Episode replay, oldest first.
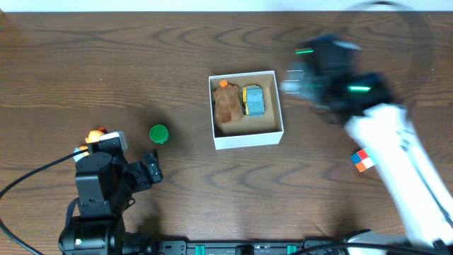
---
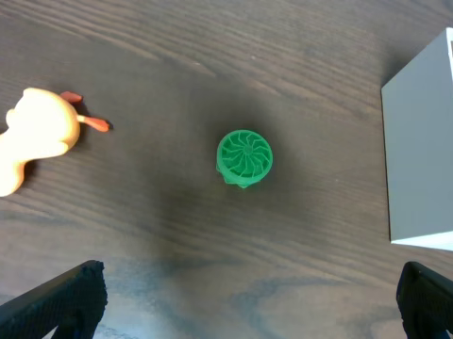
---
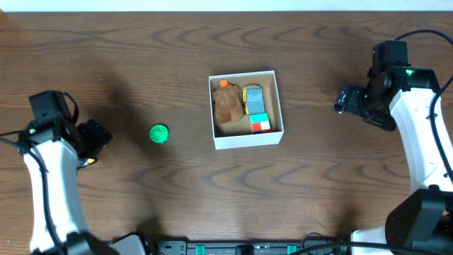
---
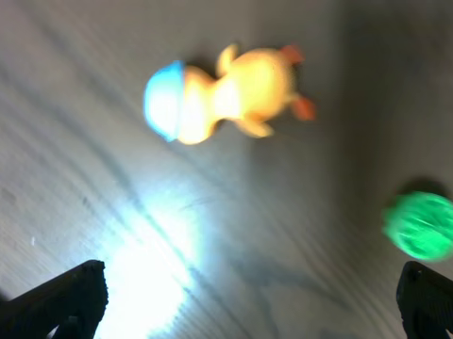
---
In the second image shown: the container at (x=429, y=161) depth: 25.8cm
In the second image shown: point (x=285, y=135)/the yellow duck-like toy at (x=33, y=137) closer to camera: The yellow duck-like toy at (x=33, y=137)
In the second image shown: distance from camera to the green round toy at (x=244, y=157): 27.8cm
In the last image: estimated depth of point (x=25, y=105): 25.9cm
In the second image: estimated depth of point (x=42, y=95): 25.2cm
